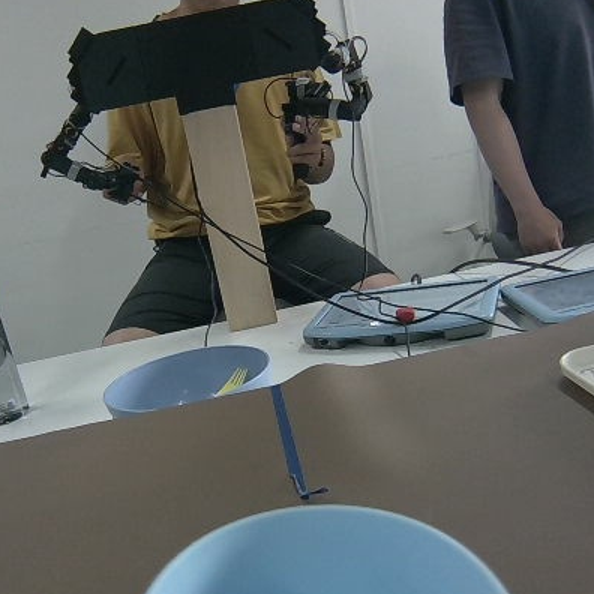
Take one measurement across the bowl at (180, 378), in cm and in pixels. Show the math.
True size ≈ 19.6 cm
Edge pixels: (104, 396), (269, 358)
Size in pixels = √((269 - 104)² + (396 - 358)²) = 169 px
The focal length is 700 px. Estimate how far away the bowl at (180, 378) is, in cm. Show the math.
Distance = focal length × true size / size in pixels = 700 × 19.6 / 169 = 81.2 cm
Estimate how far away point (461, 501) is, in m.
0.448
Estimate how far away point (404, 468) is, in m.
0.501
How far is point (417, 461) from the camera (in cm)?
50.9
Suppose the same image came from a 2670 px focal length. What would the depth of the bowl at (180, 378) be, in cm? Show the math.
Distance = focal length × true size / size in pixels = 2670 × 19.6 / 169 = 309.7 cm
